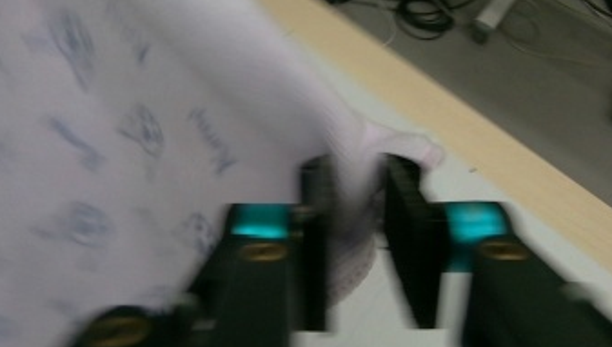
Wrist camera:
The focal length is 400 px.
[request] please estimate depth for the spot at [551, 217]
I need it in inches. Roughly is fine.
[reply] Around 12 in
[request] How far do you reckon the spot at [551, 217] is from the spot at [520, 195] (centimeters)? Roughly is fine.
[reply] Around 3 cm
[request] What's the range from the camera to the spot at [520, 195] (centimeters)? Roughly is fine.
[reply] Around 32 cm
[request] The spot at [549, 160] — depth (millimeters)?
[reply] Around 1175 mm
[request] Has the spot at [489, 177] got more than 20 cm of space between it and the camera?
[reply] Yep
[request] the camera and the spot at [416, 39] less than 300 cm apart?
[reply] Yep
